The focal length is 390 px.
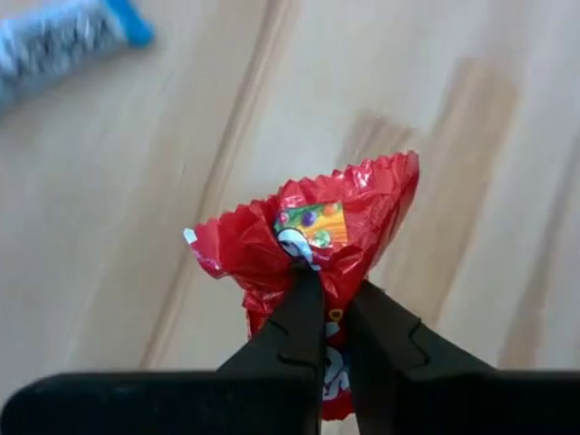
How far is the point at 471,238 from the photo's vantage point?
8.48 inches

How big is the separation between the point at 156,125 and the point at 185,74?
0.028 m

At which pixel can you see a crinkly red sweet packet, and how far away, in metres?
[312, 243], 0.090 metres

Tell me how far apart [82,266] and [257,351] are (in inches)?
5.90

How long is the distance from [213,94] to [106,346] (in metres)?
0.130

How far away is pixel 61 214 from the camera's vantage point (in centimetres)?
18.0

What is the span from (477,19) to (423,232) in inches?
4.69

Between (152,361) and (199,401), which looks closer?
(199,401)

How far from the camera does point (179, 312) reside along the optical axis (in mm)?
191

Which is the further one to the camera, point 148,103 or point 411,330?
point 148,103

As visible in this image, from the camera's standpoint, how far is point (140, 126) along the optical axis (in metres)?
0.184

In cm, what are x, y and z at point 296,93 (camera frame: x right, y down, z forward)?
(0.3, -6.2, 19.5)

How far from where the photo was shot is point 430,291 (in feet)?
0.698

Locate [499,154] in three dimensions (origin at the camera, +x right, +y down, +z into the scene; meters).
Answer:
(0.117, -0.035, 0.216)

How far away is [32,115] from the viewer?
17.6cm

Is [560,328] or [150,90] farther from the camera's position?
[560,328]

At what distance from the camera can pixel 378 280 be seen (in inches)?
8.17

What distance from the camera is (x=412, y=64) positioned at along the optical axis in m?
0.205
